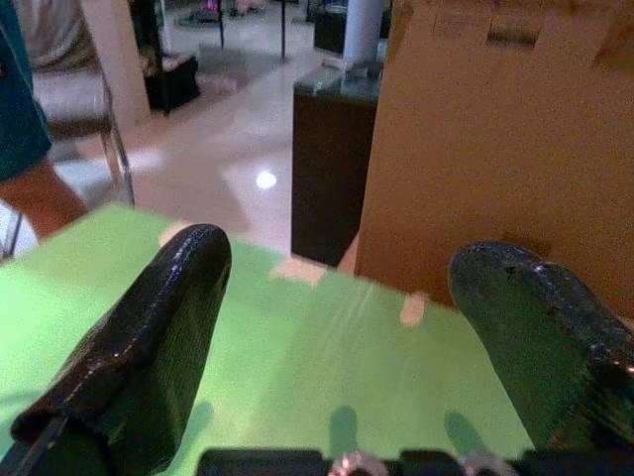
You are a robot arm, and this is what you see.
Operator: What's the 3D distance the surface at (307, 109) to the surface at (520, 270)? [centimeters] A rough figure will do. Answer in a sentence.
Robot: Taking depth into account, the surface at (307, 109) and the surface at (520, 270) are 80 cm apart.
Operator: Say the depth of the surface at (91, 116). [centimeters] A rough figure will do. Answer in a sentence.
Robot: The surface at (91, 116) lies at roughly 106 cm from the camera.
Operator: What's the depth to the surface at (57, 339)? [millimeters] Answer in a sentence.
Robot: The z-distance from the camera to the surface at (57, 339) is 313 mm.
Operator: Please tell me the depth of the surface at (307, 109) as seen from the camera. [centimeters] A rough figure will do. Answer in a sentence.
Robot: Measured from the camera, the surface at (307, 109) is 83 cm away.
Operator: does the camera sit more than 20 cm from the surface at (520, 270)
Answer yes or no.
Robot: No
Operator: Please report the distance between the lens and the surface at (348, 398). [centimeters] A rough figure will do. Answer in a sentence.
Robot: The surface at (348, 398) is at a depth of 29 cm.
